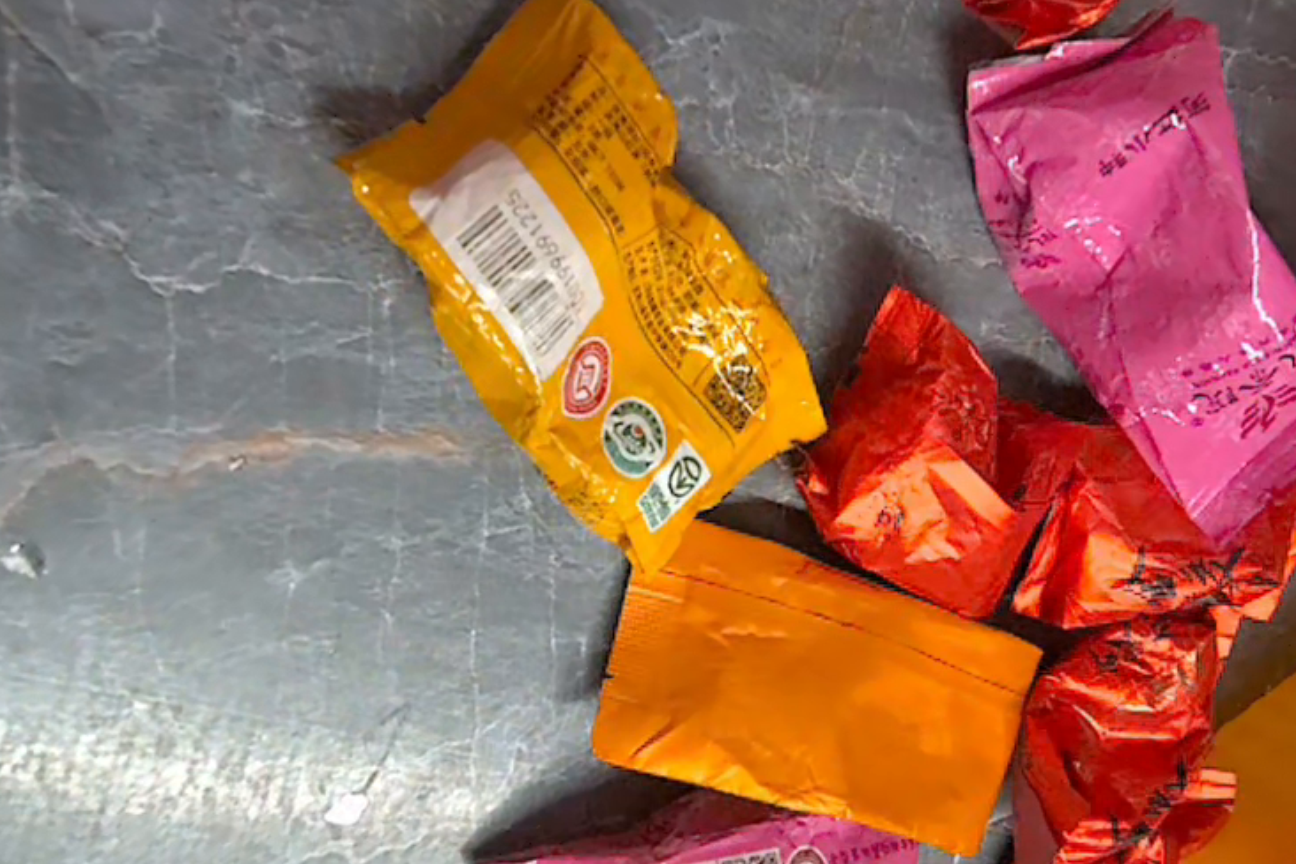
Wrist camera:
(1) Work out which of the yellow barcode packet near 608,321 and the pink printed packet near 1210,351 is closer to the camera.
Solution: yellow barcode packet
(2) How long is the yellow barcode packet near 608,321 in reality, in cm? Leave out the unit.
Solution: 9.2
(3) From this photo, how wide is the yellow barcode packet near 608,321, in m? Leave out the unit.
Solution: 0.056
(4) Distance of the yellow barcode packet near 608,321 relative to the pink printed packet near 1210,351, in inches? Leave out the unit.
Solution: 5.7
